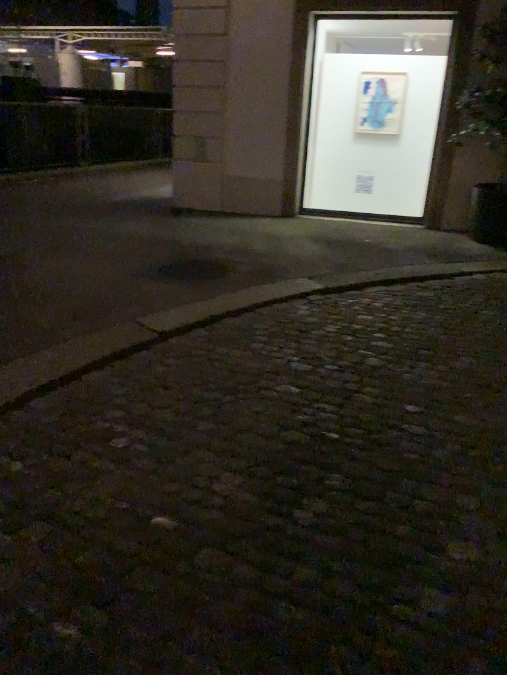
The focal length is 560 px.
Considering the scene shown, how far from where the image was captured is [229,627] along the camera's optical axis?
1.53 meters

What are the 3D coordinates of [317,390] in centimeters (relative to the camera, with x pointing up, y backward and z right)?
(-30, -284, 33)

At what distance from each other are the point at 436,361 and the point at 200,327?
4.81 feet

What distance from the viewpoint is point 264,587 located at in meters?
1.65

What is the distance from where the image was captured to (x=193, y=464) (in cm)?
225

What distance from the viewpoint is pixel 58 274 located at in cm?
432

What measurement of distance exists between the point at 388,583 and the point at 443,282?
337cm

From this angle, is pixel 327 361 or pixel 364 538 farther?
pixel 327 361

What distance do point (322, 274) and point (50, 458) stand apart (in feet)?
9.96

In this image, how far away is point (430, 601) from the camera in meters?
1.61

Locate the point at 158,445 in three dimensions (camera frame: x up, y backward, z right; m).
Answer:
(-0.49, -2.38, -0.40)

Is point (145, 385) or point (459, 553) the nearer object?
point (459, 553)

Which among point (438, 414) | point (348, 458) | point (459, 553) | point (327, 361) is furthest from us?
point (327, 361)

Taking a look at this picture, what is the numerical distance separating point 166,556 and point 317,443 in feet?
2.83

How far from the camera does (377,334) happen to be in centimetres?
352

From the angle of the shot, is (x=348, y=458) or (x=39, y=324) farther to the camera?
(x=39, y=324)

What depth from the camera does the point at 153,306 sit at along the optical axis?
3889 mm

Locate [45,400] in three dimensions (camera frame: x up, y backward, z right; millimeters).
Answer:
(-344, -2729, -1010)

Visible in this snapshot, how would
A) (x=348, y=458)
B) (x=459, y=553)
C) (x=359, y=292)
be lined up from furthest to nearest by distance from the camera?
(x=359, y=292), (x=348, y=458), (x=459, y=553)

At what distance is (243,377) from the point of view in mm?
2982

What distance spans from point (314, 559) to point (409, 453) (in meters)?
0.74

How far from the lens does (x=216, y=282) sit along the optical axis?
443 cm

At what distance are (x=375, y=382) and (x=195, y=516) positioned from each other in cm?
133
